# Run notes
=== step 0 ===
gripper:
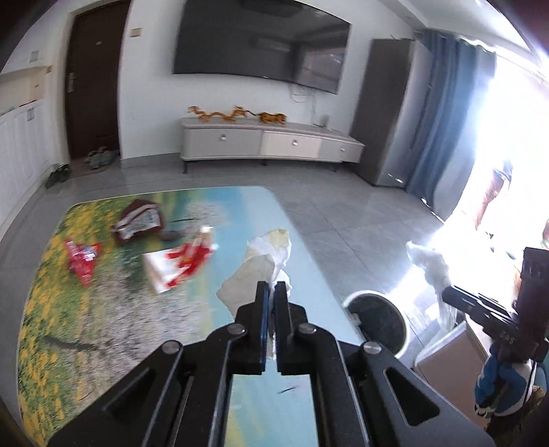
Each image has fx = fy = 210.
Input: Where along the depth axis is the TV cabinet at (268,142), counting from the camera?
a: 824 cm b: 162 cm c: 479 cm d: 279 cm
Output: b
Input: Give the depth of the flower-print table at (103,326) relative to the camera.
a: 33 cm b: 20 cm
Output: b
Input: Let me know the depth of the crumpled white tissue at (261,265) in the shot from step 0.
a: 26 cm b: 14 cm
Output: b
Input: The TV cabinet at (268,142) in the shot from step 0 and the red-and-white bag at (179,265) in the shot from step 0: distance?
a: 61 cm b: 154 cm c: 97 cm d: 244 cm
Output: b
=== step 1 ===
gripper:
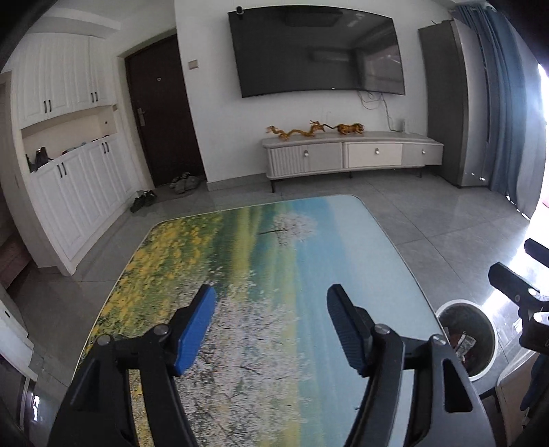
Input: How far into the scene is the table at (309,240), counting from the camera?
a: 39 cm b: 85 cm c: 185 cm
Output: a
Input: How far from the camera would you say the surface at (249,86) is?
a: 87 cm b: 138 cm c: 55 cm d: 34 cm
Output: b
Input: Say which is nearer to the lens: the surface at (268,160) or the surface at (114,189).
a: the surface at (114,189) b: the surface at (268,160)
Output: b
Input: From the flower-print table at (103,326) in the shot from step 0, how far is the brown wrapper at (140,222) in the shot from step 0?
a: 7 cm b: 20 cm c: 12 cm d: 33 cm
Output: b
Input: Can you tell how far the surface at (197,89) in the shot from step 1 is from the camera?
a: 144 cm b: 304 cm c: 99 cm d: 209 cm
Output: a
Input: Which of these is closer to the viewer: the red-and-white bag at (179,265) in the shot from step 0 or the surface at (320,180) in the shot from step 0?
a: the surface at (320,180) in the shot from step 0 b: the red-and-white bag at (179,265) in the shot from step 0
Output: b
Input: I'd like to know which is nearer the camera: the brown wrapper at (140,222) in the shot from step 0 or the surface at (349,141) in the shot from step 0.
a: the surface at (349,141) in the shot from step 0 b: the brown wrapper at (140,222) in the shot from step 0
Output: b
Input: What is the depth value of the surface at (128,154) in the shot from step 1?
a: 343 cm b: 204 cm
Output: b
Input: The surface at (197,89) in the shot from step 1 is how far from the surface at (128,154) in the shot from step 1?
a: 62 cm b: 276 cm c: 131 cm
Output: c
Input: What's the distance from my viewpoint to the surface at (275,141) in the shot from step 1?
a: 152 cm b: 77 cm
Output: a
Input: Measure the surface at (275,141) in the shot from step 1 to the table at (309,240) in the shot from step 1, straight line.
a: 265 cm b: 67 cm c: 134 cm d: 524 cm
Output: c
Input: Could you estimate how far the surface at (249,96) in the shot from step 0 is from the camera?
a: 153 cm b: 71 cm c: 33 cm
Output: a
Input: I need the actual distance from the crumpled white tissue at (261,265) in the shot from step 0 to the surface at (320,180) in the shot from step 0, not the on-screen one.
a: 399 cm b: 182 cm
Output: b
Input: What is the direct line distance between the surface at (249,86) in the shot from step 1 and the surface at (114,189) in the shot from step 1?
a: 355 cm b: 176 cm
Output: b
